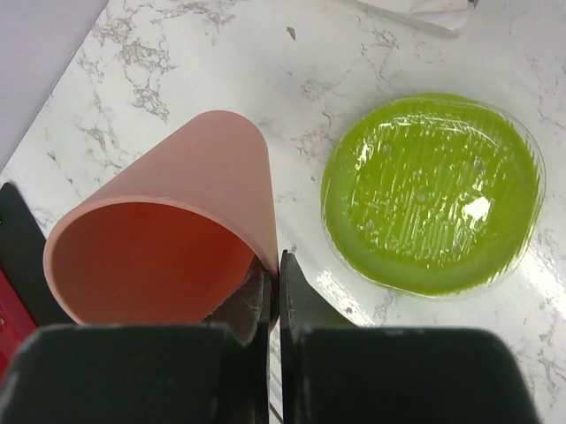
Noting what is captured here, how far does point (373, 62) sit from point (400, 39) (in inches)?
0.97

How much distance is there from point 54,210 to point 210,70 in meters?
0.268

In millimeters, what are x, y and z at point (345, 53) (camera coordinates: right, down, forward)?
(52, -129, 279)

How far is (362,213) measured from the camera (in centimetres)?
27.8

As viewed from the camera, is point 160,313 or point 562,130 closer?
point 160,313

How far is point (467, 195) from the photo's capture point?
0.249m

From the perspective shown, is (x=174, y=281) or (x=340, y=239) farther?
(x=340, y=239)

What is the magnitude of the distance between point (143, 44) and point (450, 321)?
0.383m

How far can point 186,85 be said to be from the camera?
33.4cm

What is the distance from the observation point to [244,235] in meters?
0.111

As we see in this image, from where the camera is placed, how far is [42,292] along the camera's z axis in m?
0.446

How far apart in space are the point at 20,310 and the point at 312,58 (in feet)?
1.595

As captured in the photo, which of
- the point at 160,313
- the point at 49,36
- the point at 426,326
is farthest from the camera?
the point at 49,36

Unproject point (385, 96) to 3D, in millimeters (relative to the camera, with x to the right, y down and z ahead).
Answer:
(82, -92, 272)

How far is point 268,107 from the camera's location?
308 mm

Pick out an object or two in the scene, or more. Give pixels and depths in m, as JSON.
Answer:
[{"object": "pink cup", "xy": [177, 230], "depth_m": 0.187}]

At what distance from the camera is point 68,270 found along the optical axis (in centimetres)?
12.7

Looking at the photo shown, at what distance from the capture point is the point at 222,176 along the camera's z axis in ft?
0.447
